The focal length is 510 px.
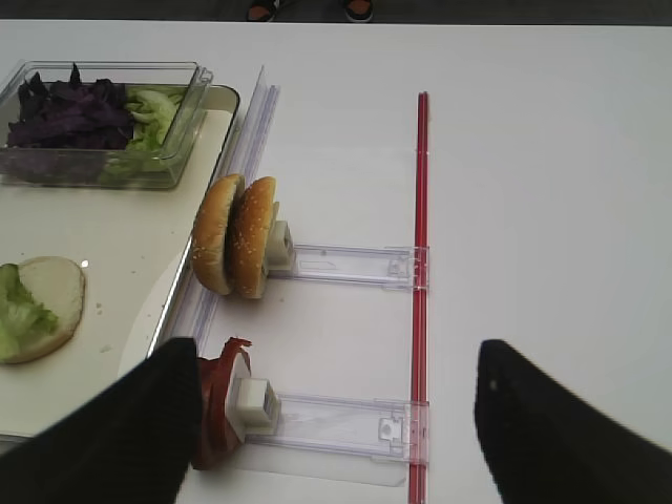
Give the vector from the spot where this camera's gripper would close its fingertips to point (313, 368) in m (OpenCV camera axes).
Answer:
(-0.018, 0.061, 0.245)

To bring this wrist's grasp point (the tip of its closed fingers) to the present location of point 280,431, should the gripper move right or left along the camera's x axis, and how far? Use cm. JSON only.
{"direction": "left", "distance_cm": 3.8}

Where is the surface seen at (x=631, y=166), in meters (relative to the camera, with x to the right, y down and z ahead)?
(0.266, -0.063, 0.470)

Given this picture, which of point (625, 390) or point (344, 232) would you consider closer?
point (625, 390)

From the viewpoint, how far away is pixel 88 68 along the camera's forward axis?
548mm

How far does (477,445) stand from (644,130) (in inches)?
14.05

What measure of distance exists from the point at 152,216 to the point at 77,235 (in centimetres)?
6.4

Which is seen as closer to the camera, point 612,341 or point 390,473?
point 390,473

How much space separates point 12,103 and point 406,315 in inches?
17.62

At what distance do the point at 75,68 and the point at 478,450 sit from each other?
20.31 inches

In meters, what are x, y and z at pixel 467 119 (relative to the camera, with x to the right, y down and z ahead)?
(0.131, -0.119, 0.522)

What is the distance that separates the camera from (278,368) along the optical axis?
36.6 centimetres

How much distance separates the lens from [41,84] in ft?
1.761

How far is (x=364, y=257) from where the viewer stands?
0.421 metres

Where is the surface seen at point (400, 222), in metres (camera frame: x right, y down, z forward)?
(0.053, -0.012, 0.442)

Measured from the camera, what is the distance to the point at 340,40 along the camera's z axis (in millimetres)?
620

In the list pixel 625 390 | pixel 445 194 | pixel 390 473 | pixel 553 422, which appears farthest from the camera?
pixel 445 194

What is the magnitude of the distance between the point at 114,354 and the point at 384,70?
1.317ft

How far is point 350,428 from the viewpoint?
0.337 meters

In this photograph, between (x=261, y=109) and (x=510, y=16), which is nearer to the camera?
(x=261, y=109)

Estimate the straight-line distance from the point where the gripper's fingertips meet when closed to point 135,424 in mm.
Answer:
47

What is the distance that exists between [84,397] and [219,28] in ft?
1.547

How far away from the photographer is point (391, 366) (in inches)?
14.25

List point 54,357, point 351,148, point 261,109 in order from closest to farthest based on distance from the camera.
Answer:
1. point 54,357
2. point 351,148
3. point 261,109

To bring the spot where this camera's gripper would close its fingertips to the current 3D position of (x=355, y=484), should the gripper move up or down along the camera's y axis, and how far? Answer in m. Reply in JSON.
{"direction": "down", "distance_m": 0.120}

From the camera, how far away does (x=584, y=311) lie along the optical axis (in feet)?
1.254

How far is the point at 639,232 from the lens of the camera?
16.69 inches
